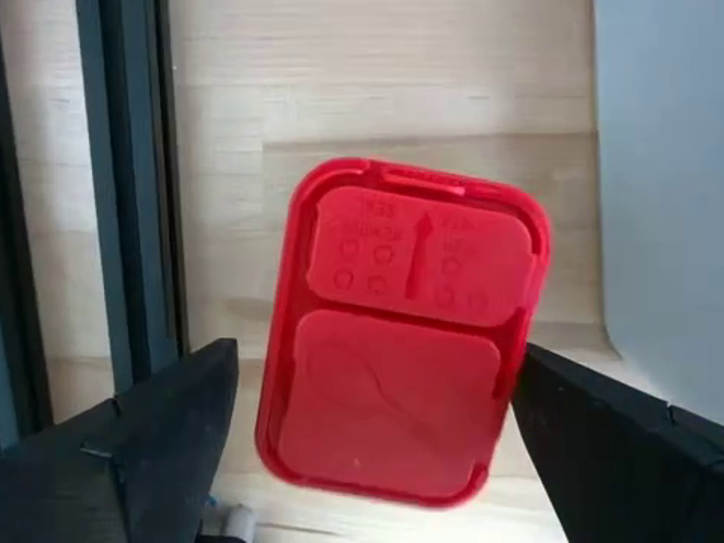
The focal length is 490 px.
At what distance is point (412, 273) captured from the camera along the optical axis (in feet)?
0.30

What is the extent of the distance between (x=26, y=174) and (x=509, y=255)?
160 millimetres

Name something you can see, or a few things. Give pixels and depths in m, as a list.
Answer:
- black frame rail [133, 196]: 0.145 m
- red flat-lidded container [400, 331]: 0.094 m

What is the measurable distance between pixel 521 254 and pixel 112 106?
0.12 m

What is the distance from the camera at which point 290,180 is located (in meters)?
0.16

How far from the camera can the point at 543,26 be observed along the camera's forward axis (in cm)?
15.6

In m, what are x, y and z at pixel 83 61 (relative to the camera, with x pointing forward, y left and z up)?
(0.135, 0.080, 0.061)

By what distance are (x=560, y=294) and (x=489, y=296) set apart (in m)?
0.09

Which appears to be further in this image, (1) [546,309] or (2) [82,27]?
(1) [546,309]

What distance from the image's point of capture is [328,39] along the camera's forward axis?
154 mm

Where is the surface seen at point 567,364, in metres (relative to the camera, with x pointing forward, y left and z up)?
(0.094, -0.038, -0.017)

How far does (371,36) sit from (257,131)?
47mm

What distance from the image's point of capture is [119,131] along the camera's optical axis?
0.461 ft

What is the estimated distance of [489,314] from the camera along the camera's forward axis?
0.09 meters

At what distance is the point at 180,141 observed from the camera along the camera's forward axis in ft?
0.52

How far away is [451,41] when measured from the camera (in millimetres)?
156

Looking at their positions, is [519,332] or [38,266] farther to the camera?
[38,266]

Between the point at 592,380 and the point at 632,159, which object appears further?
the point at 632,159
